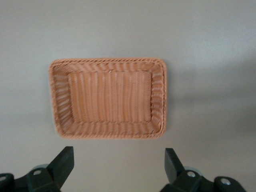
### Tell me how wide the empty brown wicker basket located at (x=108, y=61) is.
24.1 cm

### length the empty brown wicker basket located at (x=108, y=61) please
34.2 cm

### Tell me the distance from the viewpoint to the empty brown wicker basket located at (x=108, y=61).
44.3 cm

